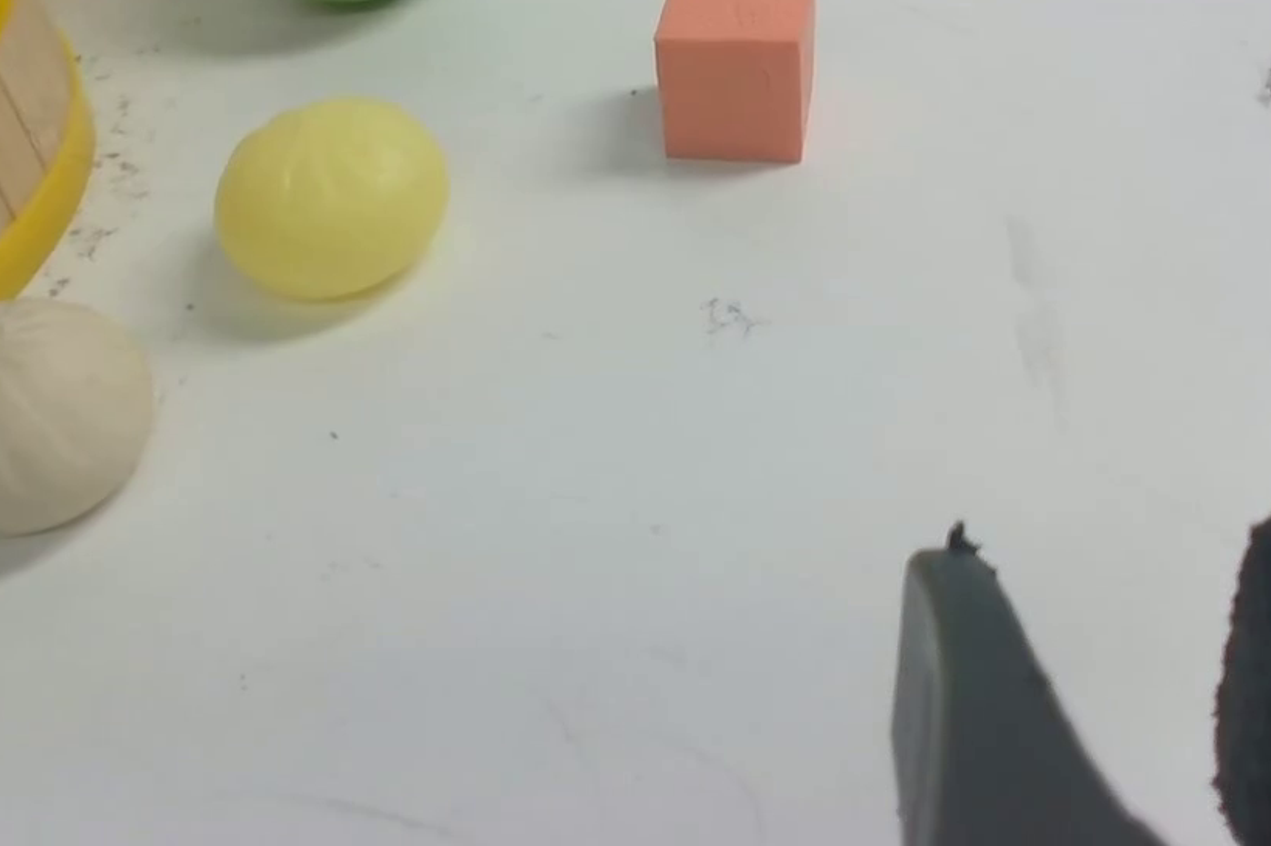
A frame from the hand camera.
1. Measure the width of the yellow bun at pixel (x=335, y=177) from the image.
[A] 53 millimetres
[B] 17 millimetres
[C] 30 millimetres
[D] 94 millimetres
A
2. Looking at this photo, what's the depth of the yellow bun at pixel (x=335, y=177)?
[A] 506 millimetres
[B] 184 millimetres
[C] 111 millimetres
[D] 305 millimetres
D
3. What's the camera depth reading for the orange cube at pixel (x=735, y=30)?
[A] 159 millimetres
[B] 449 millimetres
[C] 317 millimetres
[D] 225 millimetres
C
